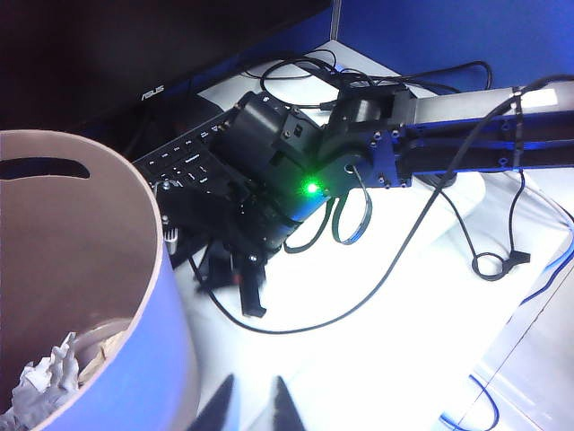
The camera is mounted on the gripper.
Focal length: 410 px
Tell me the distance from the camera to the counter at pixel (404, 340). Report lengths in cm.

I'd estimate 47.3 cm.

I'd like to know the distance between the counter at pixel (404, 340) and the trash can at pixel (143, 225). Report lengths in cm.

About 32.3 cm.

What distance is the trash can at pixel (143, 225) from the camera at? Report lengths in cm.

That's 30.4 cm.

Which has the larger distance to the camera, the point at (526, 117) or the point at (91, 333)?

Farther: the point at (91, 333)

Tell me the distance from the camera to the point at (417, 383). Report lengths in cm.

It's about 44.5 cm away.

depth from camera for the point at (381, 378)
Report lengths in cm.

It's 44.0 cm away.

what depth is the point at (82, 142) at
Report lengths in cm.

Maybe 26.7 cm.

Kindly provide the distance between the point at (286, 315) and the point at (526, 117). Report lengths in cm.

That's roughly 31.3 cm.

